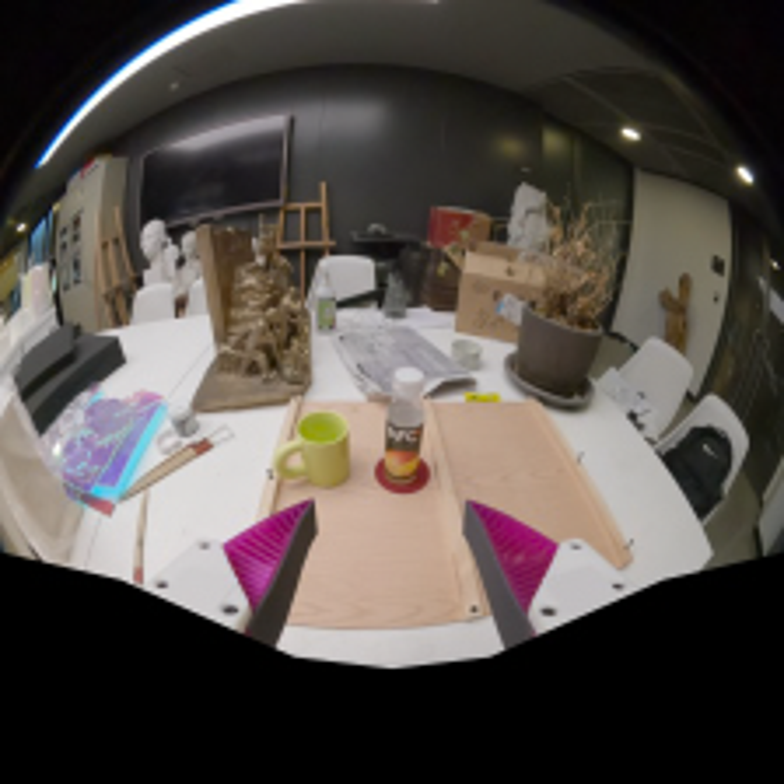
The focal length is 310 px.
**What's the yellow-green mug's width in cm? Digits only.**
9.6

**I want to know how far the red coaster near x=421, y=474 is from the small bottle near x=407, y=411. Use cm. Digits only.**
15.0

**I'm trying to tell which is farther from the camera, the red coaster near x=421, y=474 or the small bottle near x=407, y=411.**
red coaster

